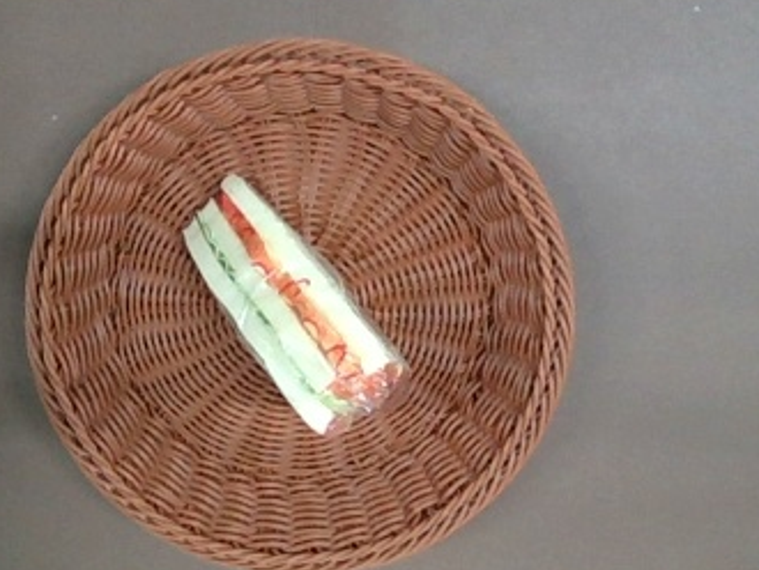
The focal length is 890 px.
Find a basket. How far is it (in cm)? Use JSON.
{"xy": [118, 442], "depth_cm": 50.4}
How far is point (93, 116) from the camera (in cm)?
51.4
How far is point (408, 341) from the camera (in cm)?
51.7
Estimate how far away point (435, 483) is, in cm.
50.6
